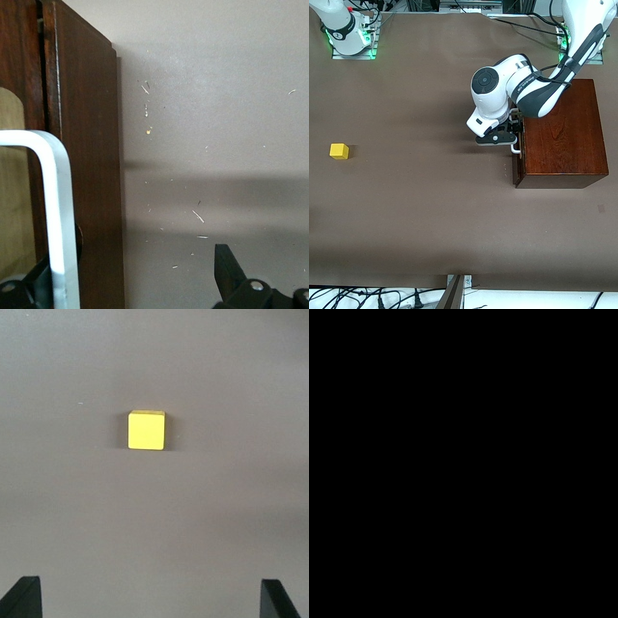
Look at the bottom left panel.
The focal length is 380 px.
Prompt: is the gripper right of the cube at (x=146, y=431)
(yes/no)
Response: yes

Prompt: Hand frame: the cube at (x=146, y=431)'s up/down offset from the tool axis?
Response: up: 4.7 cm

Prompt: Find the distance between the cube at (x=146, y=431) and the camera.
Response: 52.2 cm

